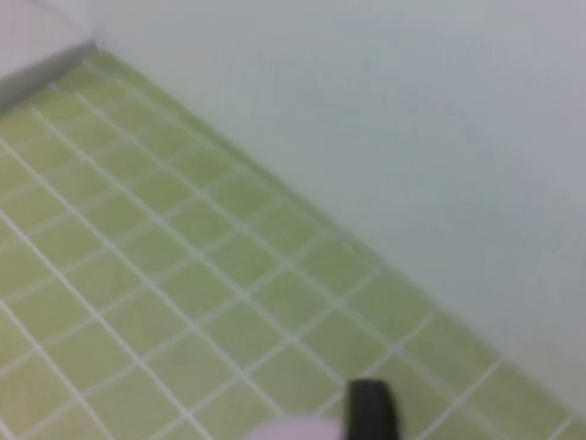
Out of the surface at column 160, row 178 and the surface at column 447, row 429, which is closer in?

the surface at column 447, row 429

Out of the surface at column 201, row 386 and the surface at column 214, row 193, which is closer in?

the surface at column 201, row 386

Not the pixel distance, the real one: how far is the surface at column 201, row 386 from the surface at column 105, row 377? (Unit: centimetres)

~5.1 cm

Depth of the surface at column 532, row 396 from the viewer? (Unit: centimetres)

~37.8 cm

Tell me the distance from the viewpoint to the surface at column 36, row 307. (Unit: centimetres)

~40.9 cm

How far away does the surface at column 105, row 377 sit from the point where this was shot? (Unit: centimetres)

~37.5 cm

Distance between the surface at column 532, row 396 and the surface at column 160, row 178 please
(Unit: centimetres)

~27.3 cm

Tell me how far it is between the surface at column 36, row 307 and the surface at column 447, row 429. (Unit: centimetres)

~23.5 cm

